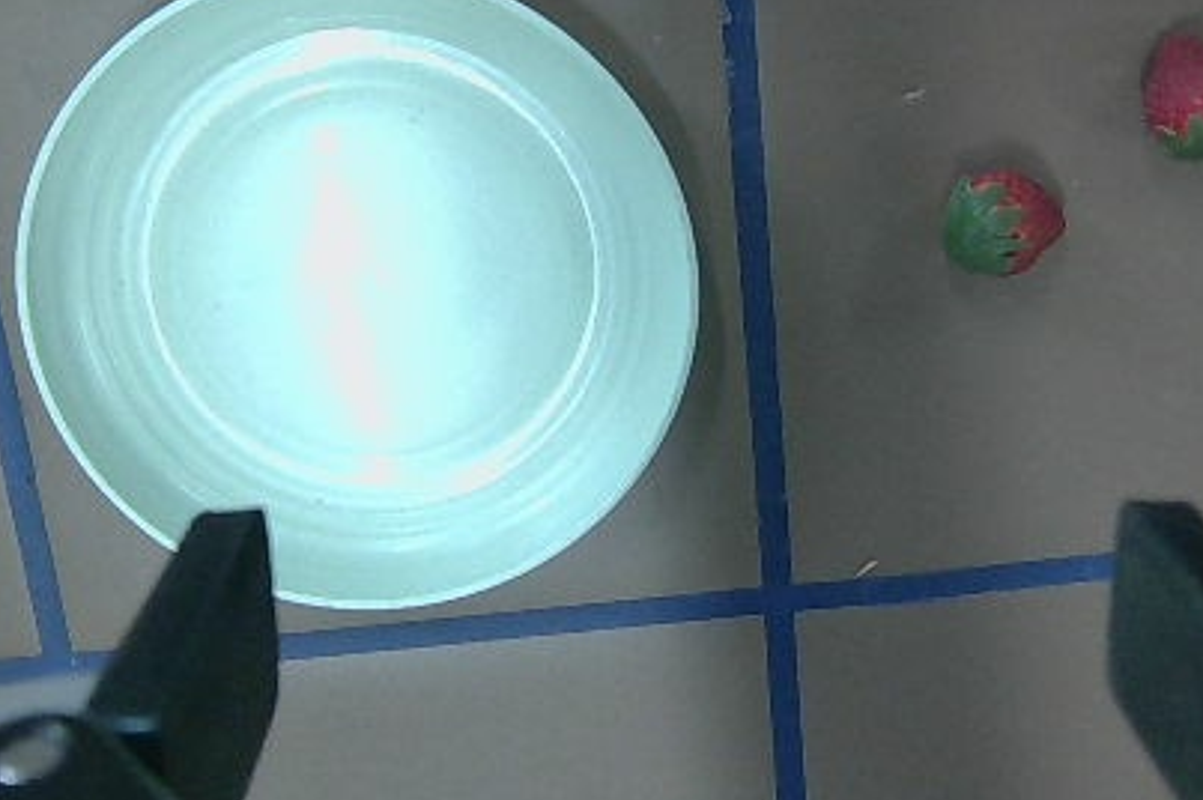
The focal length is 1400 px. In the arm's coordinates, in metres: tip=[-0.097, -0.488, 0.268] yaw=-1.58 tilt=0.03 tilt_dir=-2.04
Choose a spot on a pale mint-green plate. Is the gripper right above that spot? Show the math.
Pale mint-green plate: at (359, 279)
Where the gripper would land: (628, 146)
Offset right in the image ≈ -0.082 m
Offset up in the image ≈ -0.042 m
Image right, in the arm's axes = (cos(yaw), sin(yaw)) = (cos(-1.58), sin(-1.58)) = (-0.009, -1.000)
Image up, in the arm's axes = (-sin(yaw), cos(yaw)) = (1.000, -0.009)
Move = offset right * image right + offset up * image up = -0.082 * (-0.009, -1.000) + (-0.042) * (1.000, -0.009) = (-0.041, 0.082) m
New position = tip + move = (-0.097, -0.488) + (-0.041, 0.082) = (-0.138, -0.406) m
Distance to move = sqrt((-0.041)^2 + 0.082^2) = 0.092 m
Lined up (within 0.02 m)? 0.092 >= 0.02, so no
